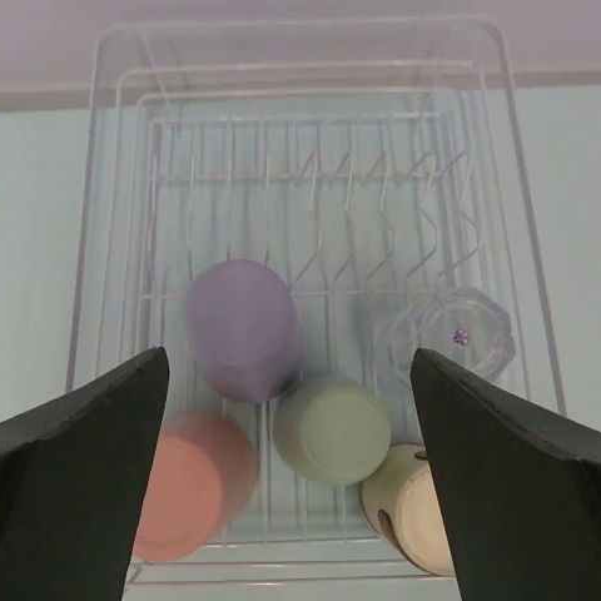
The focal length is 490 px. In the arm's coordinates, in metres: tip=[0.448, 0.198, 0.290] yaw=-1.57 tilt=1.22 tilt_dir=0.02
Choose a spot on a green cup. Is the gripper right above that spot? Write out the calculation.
Green cup: pixel (329, 422)
Spot straight below the gripper: (302, 411)
Offset right in the image ≈ 0.015 m
Offset up in the image ≈ -0.006 m
Image right, in the arm's axes = (cos(yaw), sin(yaw)) = (cos(-1.57), sin(-1.57)) = (0.001, -1.000)
Image up, in the arm's axes = (-sin(yaw), cos(yaw)) = (1.000, 0.001)
Move = offset right × image right + offset up × image up = 0.015 × (0.001, -1.000) + (-0.006) × (1.000, 0.001) = (-0.006, -0.015) m
Goal = tip + move = (0.448, 0.198) + (-0.006, -0.015) = (0.442, 0.183) m
Distance to move = √((-0.006)² + (-0.015)²) = 0.016 m
Lined up (within 0.02 m)? 0.016 < 0.02, so yes
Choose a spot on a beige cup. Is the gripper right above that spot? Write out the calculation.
Beige cup: pixel (400, 497)
Spot straight below the gripper: (302, 411)
Offset right in the image ≈ 0.056 m
Offset up in the image ≈ -0.048 m
Image right, in the arm's axes = (cos(yaw), sin(yaw)) = (cos(-1.57), sin(-1.57)) = (0.001, -1.000)
Image up, in the arm's axes = (-sin(yaw), cos(yaw)) = (1.000, 0.001)
Move = offset right × image right + offset up × image up = 0.056 × (0.001, -1.000) + (-0.048) × (1.000, 0.001) = (-0.048, -0.056) m
Goal = tip + move = (0.448, 0.198) + (-0.048, -0.056) = (0.400, 0.142) m
Distance to move = √((-0.048)² + (-0.056)²) = 0.074 m
Lined up (within 0.02 m)? 0.074 ≥ 0.02, so no
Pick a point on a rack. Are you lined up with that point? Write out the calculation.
Rack: pixel (346, 172)
Spot straight below the gripper: (302, 411)
Offset right in the image ≈ 0.039 m
Offset up in the image ≈ 0.232 m
Image right, in the arm's axes = (cos(yaw), sin(yaw)) = (cos(-1.57), sin(-1.57)) = (0.001, -1.000)
Image up, in the arm's axes = (-sin(yaw), cos(yaw)) = (1.000, 0.001)
Move = offset right × image right + offset up × image up = 0.039 × (0.001, -1.000) + 0.232 × (1.000, 0.001) = (0.232, -0.039) m
Goal = tip + move = (0.448, 0.198) + (0.232, -0.039) = (0.680, 0.159) m
Distance to move = √(0.232² + (-0.039)²) = 0.235 m
Lined up (within 0.02 m)? 0.235 ≥ 0.02, so no
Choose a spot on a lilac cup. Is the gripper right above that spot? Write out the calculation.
Lilac cup: pixel (241, 319)
Spot straight below the gripper: (302, 411)
Offset right in the image ≈ -0.032 m
Offset up in the image ≈ 0.044 m
Image right, in the arm's axes = (cos(yaw), sin(yaw)) = (cos(-1.57), sin(-1.57)) = (0.001, -1.000)
Image up, in the arm's axes = (-sin(yaw), cos(yaw)) = (1.000, 0.001)
Move = offset right × image right + offset up × image up = -0.032 × (0.001, -1.000) + 0.044 × (1.000, 0.001) = (0.044, 0.032) m
Goal = tip + move = (0.448, 0.198) + (0.044, 0.032) = (0.492, 0.230) m
Distance to move = √(0.044² + 0.032²) = 0.054 m
Lined up (within 0.02 m)? 0.054 ≥ 0.02, so no
